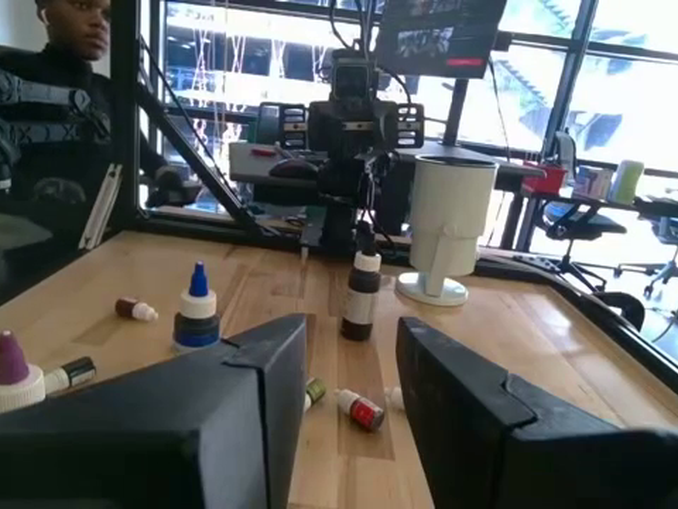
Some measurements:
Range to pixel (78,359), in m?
0.372
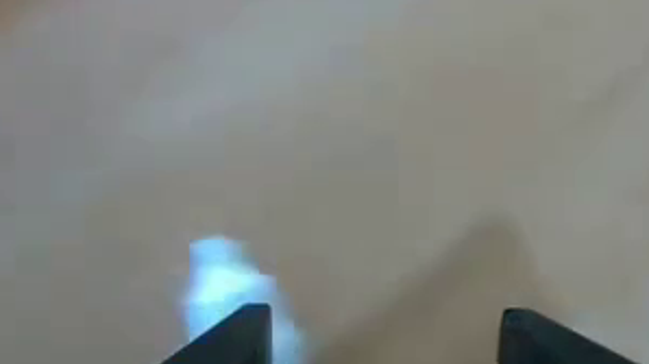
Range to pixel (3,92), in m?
0.123
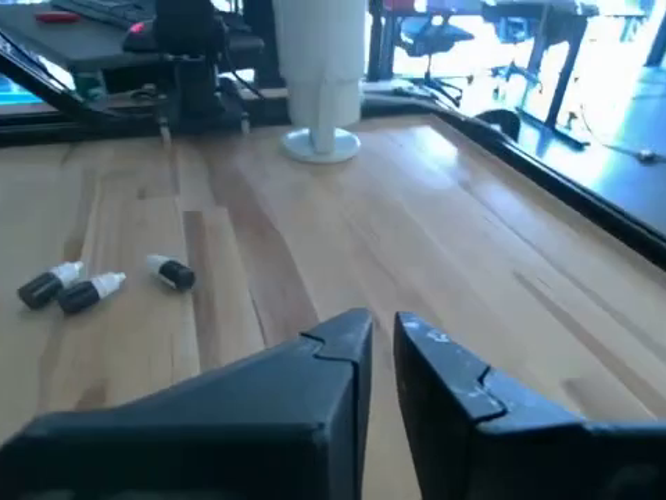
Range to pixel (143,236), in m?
0.424
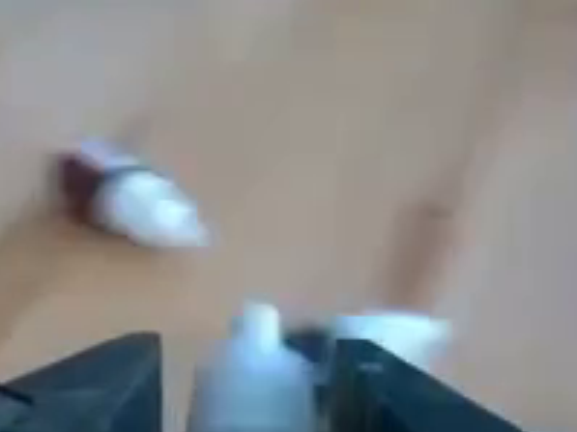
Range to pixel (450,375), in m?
0.233
